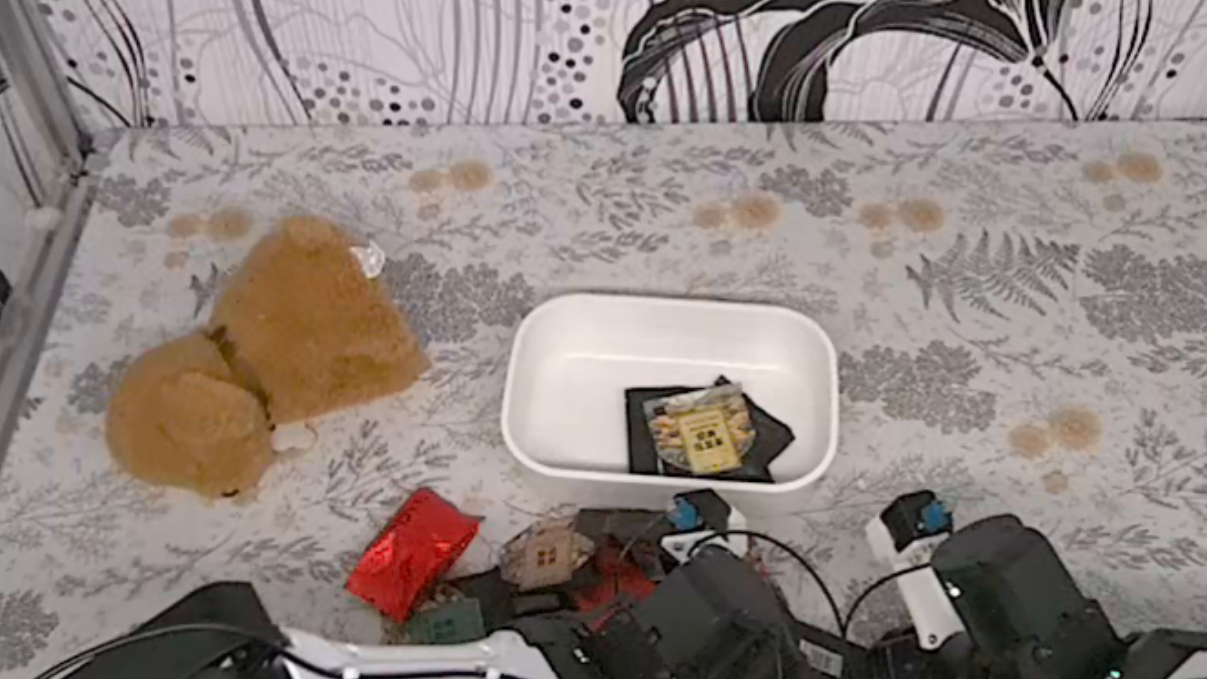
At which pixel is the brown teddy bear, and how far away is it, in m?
(310, 324), 0.971 m
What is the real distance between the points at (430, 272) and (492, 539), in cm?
26.5
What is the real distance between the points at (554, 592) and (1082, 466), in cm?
41.3
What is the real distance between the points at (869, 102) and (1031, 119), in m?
0.157
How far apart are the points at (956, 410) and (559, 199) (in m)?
0.391
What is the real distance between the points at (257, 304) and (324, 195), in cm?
24.2
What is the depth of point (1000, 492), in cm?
100.0
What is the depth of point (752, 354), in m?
1.052
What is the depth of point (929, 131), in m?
1.250
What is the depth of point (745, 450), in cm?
100.8
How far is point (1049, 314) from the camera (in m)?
1.110
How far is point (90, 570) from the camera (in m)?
0.970
